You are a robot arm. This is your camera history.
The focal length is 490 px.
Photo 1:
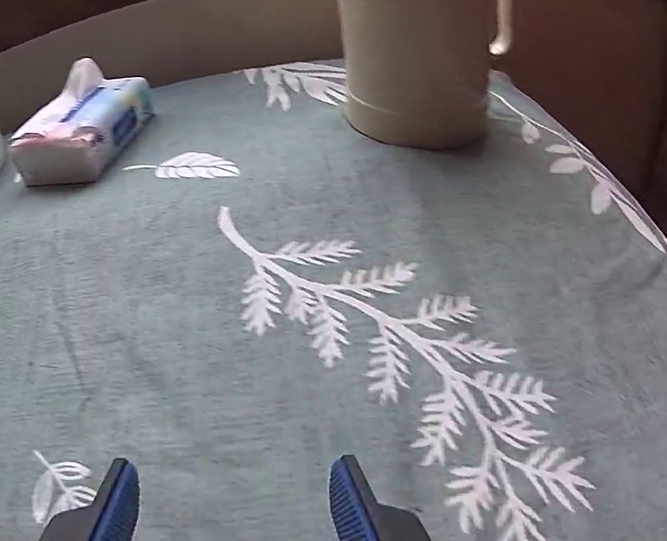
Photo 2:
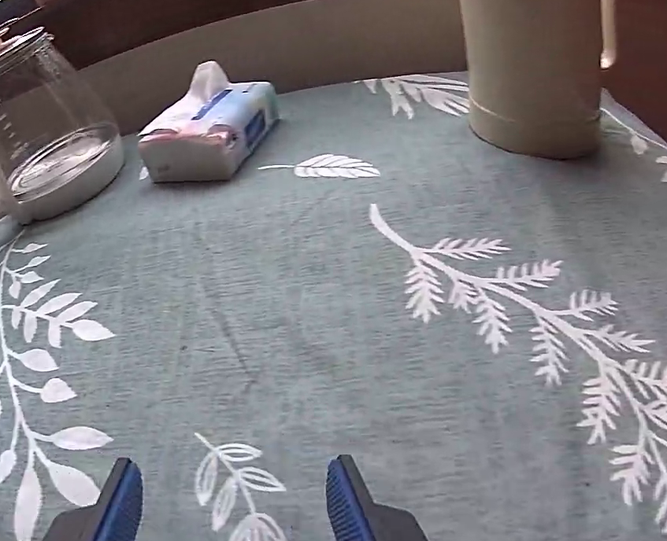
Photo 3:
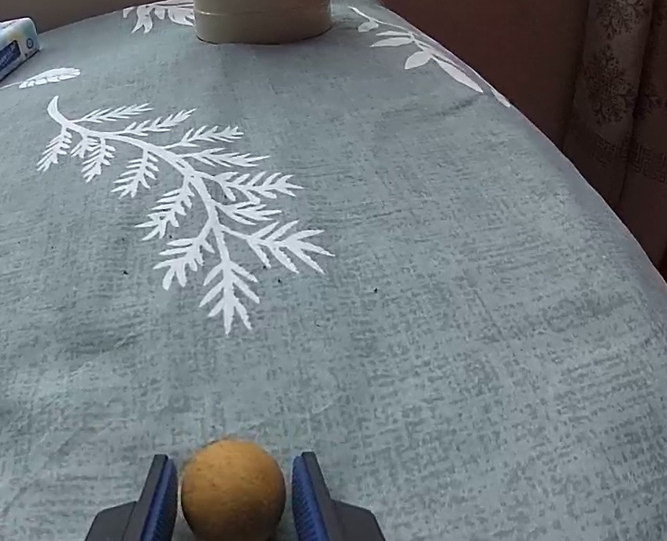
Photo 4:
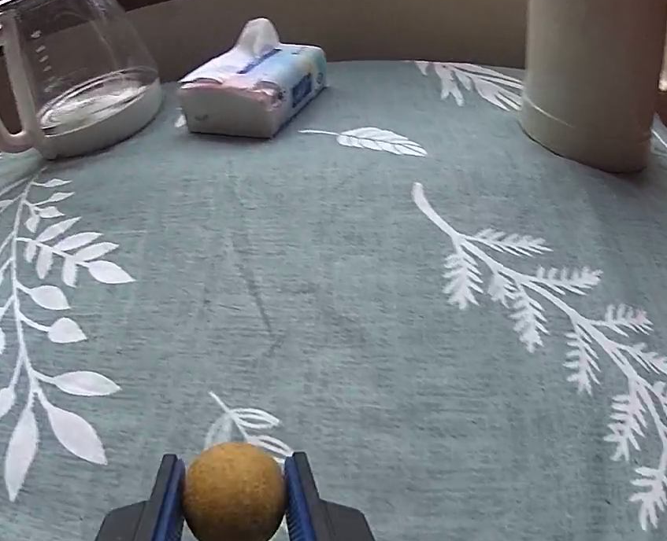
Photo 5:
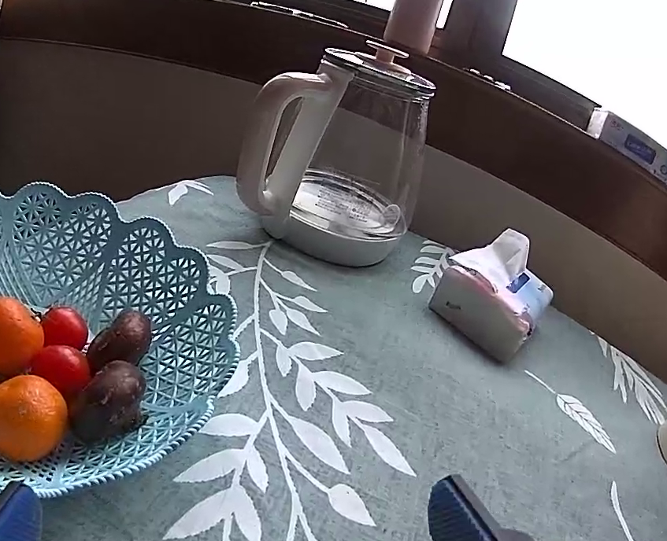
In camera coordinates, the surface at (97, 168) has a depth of 30.2 in.
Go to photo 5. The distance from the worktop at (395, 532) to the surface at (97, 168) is 30.5 in.
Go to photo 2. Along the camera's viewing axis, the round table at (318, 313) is 10.5 in out.
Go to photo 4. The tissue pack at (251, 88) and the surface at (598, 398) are 13.1 in apart.
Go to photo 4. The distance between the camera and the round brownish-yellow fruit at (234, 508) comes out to 3.7 in.
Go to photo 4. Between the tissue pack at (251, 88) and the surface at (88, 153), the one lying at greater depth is the surface at (88, 153).
